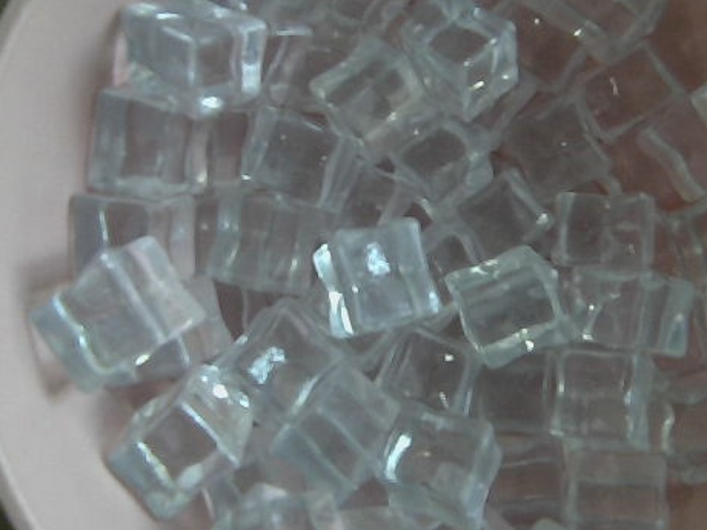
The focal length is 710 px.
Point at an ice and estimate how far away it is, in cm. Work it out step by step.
Location: (192, 48)
Opposite edges: (129, 66), (264, 45)
Span in pixels = √((264 - 129)² + (66 - 45)²) = 137 px
Physical span ≈ 3.0 cm
Depth = focal length × physical span / span in pixels = 710 × 3.0 / 137 = 15.5 cm
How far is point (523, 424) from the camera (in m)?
0.191
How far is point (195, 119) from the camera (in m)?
0.161
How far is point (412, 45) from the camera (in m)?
0.183
